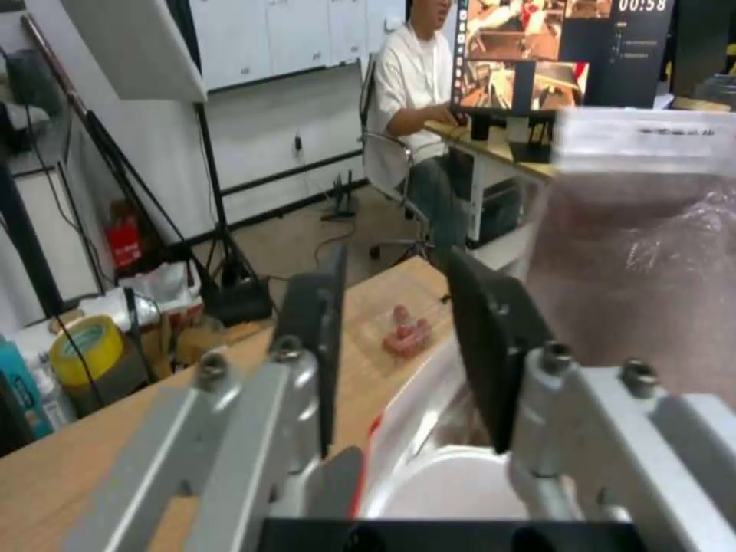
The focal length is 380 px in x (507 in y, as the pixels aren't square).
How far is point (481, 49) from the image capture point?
3.953ft

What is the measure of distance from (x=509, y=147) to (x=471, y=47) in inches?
11.41

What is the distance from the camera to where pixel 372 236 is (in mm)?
2838

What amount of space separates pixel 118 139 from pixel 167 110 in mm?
322

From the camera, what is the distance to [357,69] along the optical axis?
2998 mm

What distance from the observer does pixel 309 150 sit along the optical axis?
2.990 meters

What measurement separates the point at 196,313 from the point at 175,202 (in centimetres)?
105.6

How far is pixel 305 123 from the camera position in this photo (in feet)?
9.560

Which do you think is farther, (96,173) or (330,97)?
(330,97)

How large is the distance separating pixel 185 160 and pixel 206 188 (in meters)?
0.198

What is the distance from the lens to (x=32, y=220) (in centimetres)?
135.3

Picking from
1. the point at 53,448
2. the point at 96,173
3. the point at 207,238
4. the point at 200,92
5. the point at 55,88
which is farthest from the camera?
the point at 207,238

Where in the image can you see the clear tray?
[405,333]

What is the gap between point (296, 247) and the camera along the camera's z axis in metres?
2.762

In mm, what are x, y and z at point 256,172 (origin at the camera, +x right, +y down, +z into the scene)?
(-838, -592, 2817)

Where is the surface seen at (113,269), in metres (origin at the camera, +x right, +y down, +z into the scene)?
(-1.441, -0.034, 2.102)

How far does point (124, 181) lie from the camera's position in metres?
2.232

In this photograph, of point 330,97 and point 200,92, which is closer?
point 200,92
